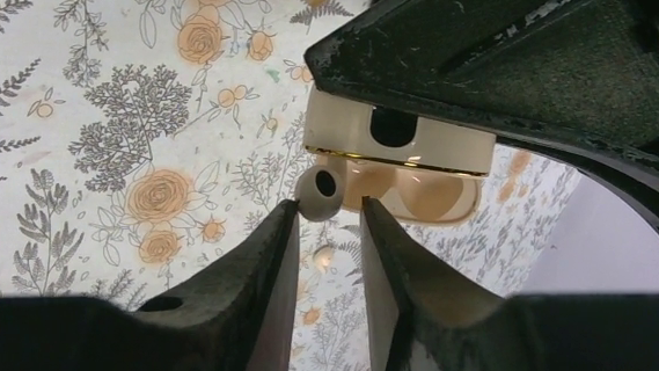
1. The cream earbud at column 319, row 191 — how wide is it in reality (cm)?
Roughly 1.3 cm.
